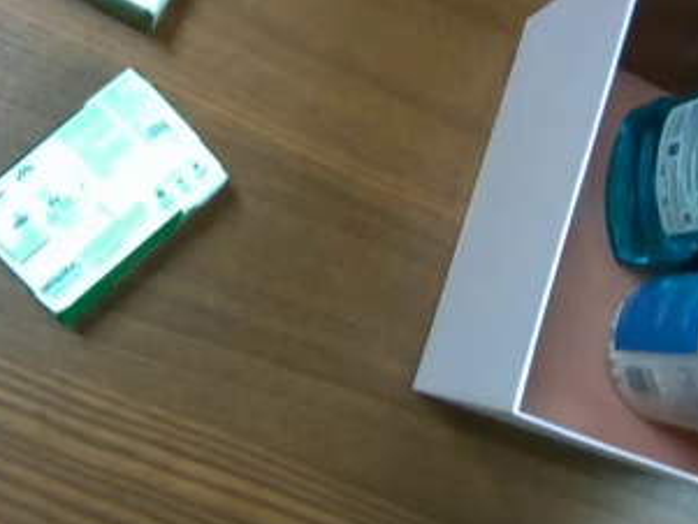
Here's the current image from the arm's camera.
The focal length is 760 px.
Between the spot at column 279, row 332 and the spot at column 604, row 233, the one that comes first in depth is the spot at column 279, row 332.
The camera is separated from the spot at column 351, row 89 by 342 millimetres.
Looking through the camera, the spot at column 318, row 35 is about 339 millimetres away.
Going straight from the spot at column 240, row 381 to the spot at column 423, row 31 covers 181 millimetres.
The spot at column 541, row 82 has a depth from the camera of 326 millimetres.
